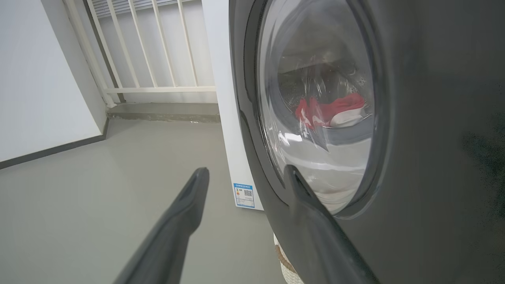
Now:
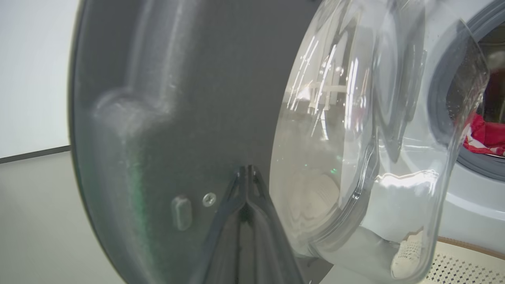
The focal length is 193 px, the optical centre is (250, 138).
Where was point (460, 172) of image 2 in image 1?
[298, 149]
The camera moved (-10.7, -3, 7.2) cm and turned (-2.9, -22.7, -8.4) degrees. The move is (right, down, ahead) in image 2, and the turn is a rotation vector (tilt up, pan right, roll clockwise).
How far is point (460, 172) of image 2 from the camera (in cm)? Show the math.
In image 1: (298, 149)
Lens distortion: too large to triangulate
Depth: about 37.2 cm
